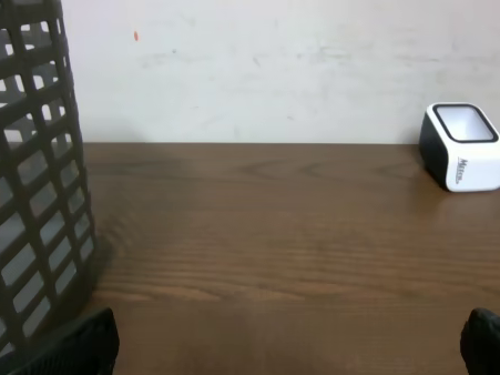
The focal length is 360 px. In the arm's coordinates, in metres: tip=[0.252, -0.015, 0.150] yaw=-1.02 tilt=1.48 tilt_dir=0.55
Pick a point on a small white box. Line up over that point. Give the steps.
Small white box: at (466, 154)
Spot straight below the gripper: below the picture
Gap right in the picture ≈ 0.226 m
Gap up in the picture ≈ 0.358 m
Picture right, in the arm's axes = (cos(yaw), sin(yaw)) = (cos(-1.02), sin(-1.02)) = (0.523, -0.852)
Picture up, in the arm's axes = (-sin(yaw), cos(yaw)) = (0.852, 0.523)
Move = gap right × picture right + gap up × picture up = 0.226 × (0.523, -0.852) + 0.358 × (0.852, 0.523) = (0.423, -0.005) m
New position = tip + move = (0.252, -0.015) + (0.423, -0.005) = (0.675, -0.020) m
Distance to move = √(0.423² + (-0.005)²) = 0.423 m
Lined up before moving (within 0.02 m)? 0.423 ≥ 0.02, so no
